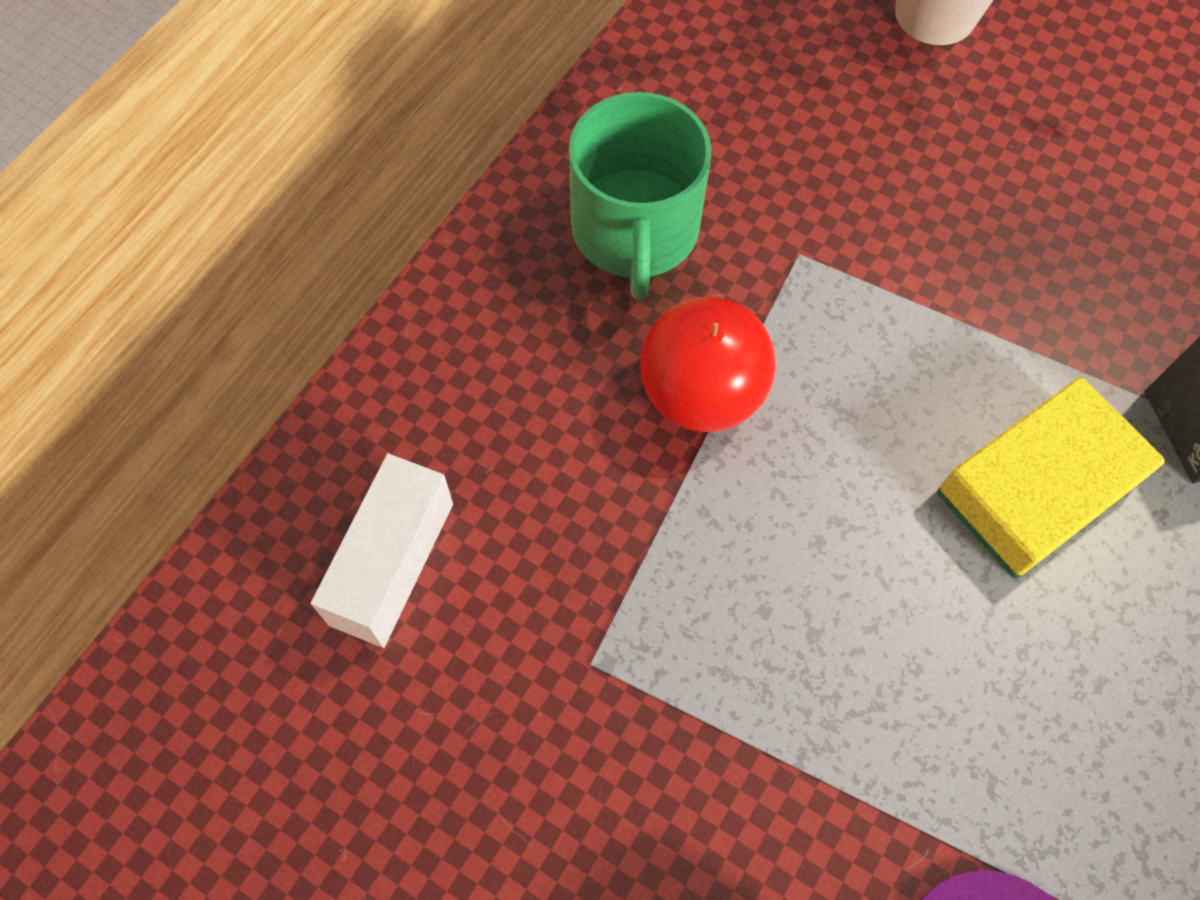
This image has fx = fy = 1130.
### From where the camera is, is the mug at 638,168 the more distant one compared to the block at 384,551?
yes

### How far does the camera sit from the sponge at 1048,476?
around 24.8 inches

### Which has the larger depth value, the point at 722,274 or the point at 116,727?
the point at 722,274

